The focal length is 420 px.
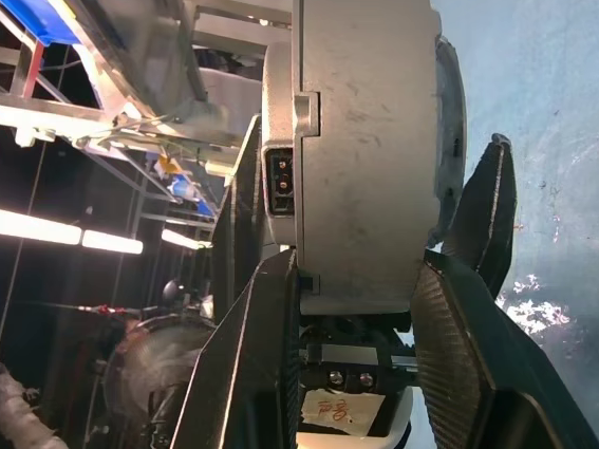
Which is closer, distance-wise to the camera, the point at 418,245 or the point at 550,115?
the point at 418,245

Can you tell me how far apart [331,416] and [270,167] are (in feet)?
0.25

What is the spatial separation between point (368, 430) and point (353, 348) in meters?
0.03

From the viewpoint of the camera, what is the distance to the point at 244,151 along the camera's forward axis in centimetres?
10.5

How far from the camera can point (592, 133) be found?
0.18 m

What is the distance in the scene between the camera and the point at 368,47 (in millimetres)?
76

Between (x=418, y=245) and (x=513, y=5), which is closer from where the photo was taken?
(x=418, y=245)

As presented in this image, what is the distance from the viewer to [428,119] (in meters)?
0.07

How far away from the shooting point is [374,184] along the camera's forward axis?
2.99 inches

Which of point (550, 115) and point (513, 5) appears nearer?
point (550, 115)

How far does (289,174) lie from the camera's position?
8.4 cm

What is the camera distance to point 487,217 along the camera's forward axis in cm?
10.4

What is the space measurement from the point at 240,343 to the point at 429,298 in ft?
0.12

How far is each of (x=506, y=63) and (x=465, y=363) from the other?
0.850 feet

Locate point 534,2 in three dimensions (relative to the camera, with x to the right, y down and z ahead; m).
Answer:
(0.140, -0.133, 0.243)

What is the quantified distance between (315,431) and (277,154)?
8.6 centimetres

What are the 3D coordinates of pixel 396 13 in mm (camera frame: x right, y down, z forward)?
(18, -40, 77)

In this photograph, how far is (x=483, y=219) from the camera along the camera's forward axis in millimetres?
105

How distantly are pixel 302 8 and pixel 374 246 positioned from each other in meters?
0.05

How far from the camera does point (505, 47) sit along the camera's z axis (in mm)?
267

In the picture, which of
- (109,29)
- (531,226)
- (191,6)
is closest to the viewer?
(531,226)

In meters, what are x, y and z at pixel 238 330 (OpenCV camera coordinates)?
(-0.010, 0.017, 0.069)

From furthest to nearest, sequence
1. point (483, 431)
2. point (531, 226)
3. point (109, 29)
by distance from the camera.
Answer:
1. point (109, 29)
2. point (531, 226)
3. point (483, 431)
